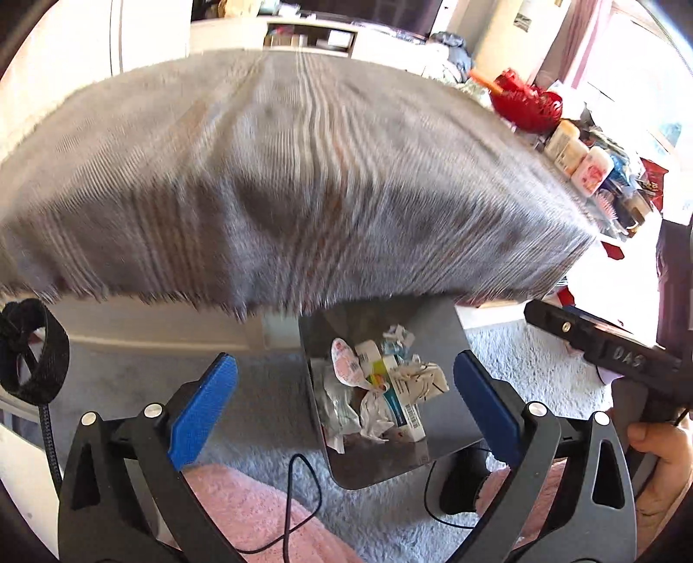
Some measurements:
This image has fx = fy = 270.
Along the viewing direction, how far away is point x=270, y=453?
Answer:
364mm
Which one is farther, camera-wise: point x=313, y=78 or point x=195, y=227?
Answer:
point x=313, y=78
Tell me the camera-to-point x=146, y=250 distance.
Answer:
158mm
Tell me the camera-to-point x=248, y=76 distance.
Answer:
254mm
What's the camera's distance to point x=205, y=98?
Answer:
199mm
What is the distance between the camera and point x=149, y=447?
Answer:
47mm
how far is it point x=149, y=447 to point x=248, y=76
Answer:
379mm
